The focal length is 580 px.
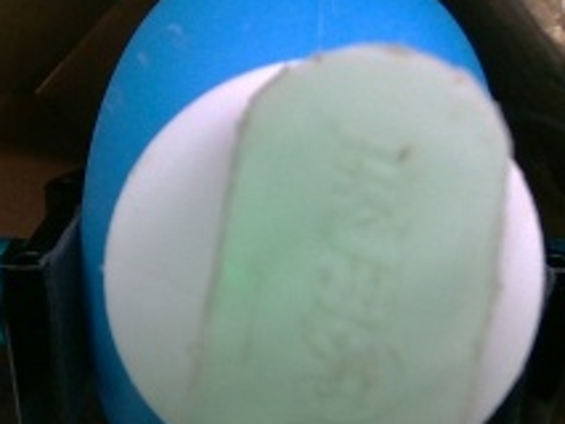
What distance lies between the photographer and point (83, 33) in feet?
0.684

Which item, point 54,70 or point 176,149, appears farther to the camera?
point 54,70

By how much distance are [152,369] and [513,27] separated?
0.066m

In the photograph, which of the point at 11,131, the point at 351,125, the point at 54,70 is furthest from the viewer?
the point at 54,70

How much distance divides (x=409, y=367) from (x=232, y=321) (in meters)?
0.020

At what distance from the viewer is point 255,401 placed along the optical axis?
0.065 metres

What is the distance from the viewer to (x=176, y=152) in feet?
0.200

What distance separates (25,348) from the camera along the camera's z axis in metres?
0.078

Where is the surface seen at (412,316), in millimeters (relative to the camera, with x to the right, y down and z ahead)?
(14, 11, 64)

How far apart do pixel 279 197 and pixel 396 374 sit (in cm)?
2.4

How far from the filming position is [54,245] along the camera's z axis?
80 millimetres

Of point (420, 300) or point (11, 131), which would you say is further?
point (11, 131)

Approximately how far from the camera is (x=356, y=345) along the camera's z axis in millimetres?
64

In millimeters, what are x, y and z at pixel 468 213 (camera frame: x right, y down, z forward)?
(19, 0, 63)

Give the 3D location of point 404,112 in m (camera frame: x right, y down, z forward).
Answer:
(0.012, -0.010, 0.059)

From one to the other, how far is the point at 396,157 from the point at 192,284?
25mm

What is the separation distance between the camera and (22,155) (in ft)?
0.556

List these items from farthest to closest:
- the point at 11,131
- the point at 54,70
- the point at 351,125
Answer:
1. the point at 54,70
2. the point at 11,131
3. the point at 351,125

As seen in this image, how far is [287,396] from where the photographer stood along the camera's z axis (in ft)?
0.213

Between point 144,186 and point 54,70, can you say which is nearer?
point 144,186

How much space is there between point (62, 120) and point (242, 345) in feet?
0.598

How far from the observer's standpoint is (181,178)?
0.061m

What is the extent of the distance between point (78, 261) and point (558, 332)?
0.071 metres
